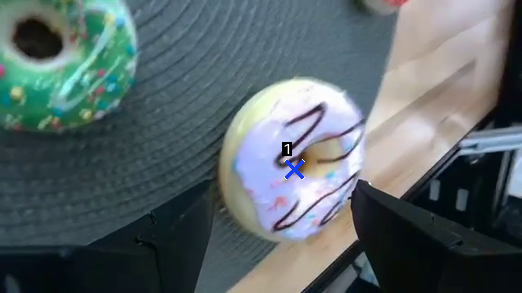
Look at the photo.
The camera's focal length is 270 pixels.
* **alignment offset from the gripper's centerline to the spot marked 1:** Right: 0.005 m, up: 0.003 m
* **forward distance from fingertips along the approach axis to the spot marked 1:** 0.019 m
